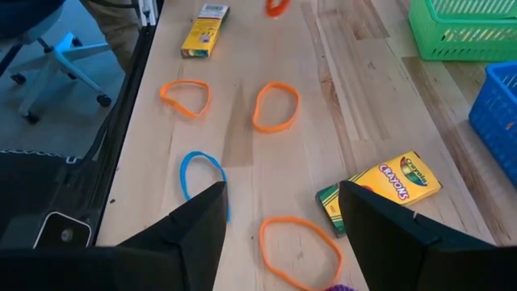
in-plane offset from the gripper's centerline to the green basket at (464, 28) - right: 19.5 cm; up: 7.4 cm
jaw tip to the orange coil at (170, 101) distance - 22.4 cm
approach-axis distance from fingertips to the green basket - 19.6 cm
